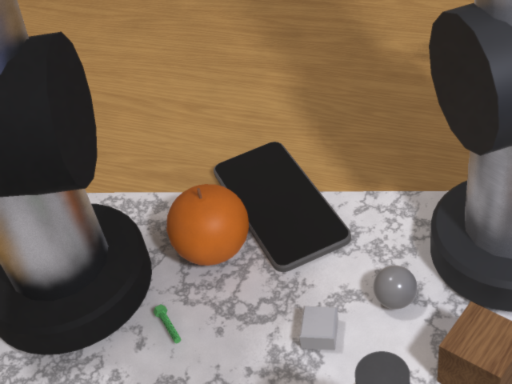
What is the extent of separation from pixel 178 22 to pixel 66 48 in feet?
1.439

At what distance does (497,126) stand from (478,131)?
0.095 ft

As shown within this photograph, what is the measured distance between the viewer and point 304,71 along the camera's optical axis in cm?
84.9

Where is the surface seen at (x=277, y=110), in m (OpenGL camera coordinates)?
(0.022, 0.086, -0.807)

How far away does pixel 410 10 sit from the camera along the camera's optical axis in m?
0.906

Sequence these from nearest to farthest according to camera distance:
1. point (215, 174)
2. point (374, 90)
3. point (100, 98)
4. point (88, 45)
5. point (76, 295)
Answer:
point (76, 295)
point (215, 174)
point (374, 90)
point (100, 98)
point (88, 45)

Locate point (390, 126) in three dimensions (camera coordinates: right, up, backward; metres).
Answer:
(0.133, 0.065, -0.763)

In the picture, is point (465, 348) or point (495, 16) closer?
point (495, 16)

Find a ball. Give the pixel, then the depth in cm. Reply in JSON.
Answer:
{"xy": [395, 287], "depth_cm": 58.1}

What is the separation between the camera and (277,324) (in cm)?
60.9

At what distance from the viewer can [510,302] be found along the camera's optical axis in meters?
0.575

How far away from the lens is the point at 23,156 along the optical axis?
493 mm

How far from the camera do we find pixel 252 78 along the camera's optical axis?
33.63 inches

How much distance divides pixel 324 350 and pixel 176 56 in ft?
1.479

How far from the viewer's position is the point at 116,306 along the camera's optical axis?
608 millimetres

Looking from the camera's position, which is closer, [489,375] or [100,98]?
[489,375]

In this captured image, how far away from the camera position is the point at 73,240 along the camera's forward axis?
58.6cm

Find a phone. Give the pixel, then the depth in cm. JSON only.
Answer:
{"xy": [282, 206], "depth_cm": 69.0}

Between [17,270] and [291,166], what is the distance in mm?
270
